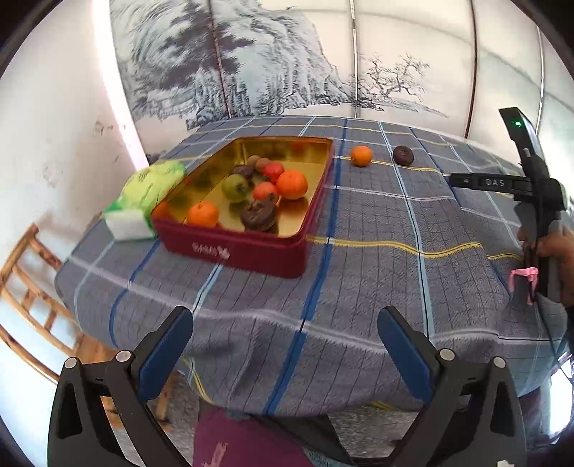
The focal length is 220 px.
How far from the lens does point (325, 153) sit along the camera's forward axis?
33.3 cm

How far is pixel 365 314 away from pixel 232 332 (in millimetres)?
102

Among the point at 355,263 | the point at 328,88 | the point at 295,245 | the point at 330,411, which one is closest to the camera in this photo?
the point at 330,411

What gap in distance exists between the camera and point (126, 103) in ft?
2.146

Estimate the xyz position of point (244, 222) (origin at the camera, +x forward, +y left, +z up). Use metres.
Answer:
(0.237, 0.045, 0.024)

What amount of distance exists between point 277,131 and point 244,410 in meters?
0.561

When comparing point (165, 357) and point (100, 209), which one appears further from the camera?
point (100, 209)

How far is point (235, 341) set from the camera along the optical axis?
0.146m

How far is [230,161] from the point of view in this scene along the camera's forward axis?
1.163ft

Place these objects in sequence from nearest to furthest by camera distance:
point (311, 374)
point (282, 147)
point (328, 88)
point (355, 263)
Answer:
1. point (311, 374)
2. point (355, 263)
3. point (282, 147)
4. point (328, 88)

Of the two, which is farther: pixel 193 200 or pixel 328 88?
pixel 328 88

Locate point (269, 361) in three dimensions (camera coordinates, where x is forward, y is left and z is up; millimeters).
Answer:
(147, 12, -86)

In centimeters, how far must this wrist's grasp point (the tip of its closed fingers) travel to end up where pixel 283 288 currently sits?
5.7

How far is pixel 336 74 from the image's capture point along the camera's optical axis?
600mm

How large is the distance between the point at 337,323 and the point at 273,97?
31.70 inches

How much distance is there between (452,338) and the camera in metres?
0.118

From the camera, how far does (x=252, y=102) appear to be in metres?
0.703

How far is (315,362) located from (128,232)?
0.278m

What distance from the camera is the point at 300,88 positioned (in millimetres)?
654

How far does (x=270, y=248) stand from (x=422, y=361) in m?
0.136

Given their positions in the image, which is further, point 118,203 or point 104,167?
point 104,167

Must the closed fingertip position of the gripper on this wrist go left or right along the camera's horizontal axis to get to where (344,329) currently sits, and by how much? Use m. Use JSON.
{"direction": "right", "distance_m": 0.045}

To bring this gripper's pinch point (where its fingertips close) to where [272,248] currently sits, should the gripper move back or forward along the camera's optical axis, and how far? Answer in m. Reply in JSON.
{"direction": "forward", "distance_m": 0.043}

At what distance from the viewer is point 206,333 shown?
155 mm

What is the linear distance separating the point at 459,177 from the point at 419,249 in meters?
0.109

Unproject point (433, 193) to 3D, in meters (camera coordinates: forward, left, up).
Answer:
(0.277, -0.227, 0.078)

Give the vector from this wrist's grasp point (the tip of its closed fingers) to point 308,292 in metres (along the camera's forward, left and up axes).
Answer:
(0.041, -0.018, -0.003)
